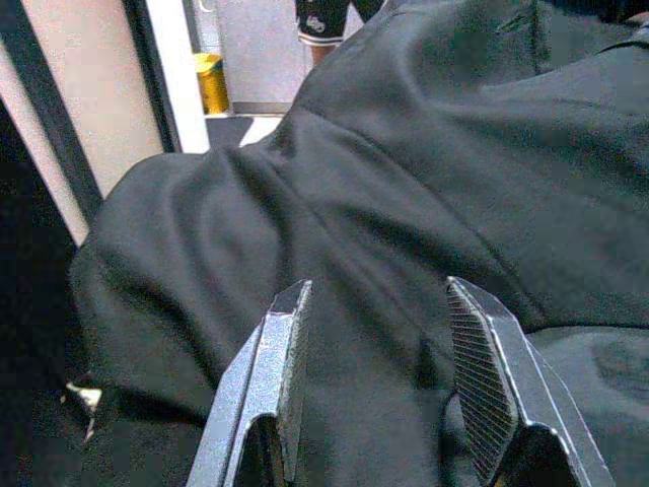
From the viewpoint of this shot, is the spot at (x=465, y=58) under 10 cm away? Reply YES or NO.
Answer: NO
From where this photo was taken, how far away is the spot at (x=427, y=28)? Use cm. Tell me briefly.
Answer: Close to 19.7 cm.
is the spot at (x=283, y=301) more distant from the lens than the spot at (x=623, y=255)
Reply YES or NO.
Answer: NO
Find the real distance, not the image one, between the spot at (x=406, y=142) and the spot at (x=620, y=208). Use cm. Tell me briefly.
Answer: They're about 7.9 cm apart.
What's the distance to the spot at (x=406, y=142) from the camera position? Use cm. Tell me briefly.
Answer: Around 15.6 cm.
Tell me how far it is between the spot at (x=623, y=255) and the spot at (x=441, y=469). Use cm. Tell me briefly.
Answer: Roughly 9.4 cm.
